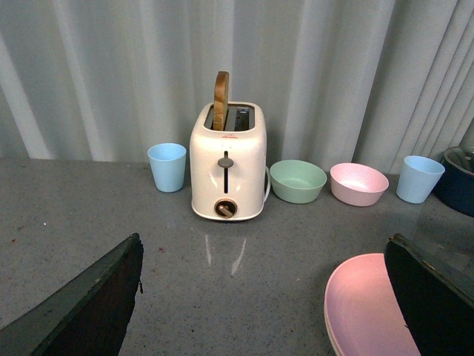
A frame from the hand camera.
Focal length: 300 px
What about the pink plate at x=366, y=325, within 600 mm of the jaw tips? (Y/N)

Y.

